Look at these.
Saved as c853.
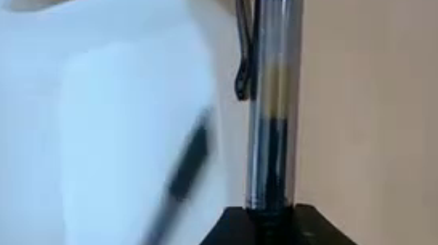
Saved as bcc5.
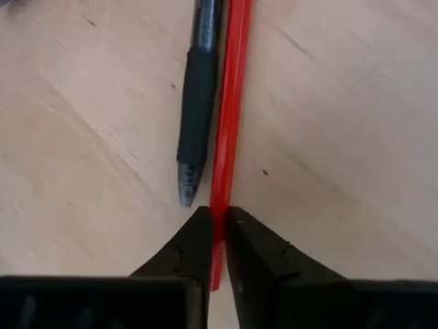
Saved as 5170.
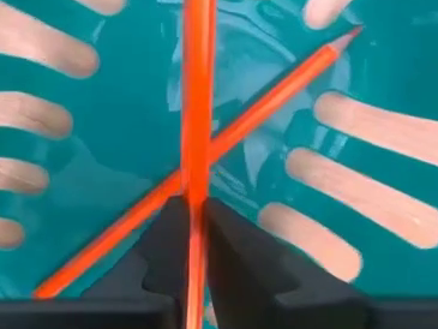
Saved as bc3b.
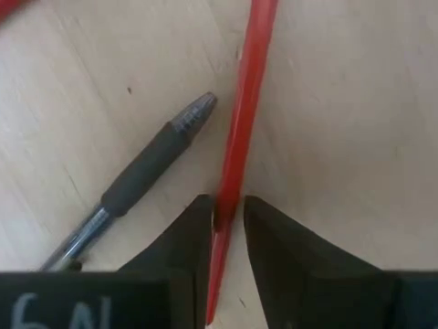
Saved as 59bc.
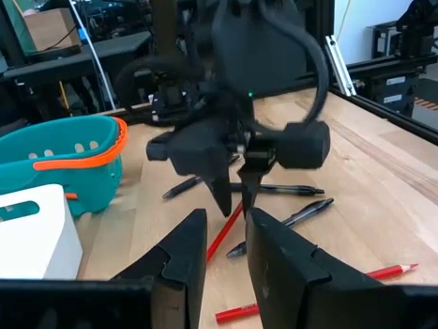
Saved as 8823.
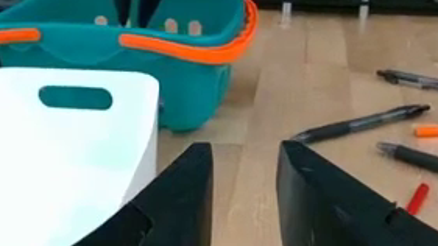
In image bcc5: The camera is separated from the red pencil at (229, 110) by 9.0 cm.
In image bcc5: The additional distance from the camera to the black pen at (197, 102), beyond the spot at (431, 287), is 5.4 cm.
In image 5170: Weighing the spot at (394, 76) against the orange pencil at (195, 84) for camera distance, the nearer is the orange pencil at (195, 84).
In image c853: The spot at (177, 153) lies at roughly 25.4 cm from the camera.
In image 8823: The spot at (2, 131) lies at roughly 36.2 cm from the camera.
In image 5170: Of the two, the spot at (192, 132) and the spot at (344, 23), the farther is the spot at (344, 23).
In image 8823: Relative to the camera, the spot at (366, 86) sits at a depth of 52.7 cm.
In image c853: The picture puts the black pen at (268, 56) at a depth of 10.5 cm.
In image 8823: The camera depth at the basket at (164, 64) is 39.6 cm.
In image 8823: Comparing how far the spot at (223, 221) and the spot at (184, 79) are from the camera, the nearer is the spot at (223, 221).
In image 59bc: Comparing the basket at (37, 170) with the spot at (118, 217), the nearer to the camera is the basket at (37, 170).
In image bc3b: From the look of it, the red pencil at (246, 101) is 9.8 cm from the camera.
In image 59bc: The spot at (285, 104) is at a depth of 70.4 cm.
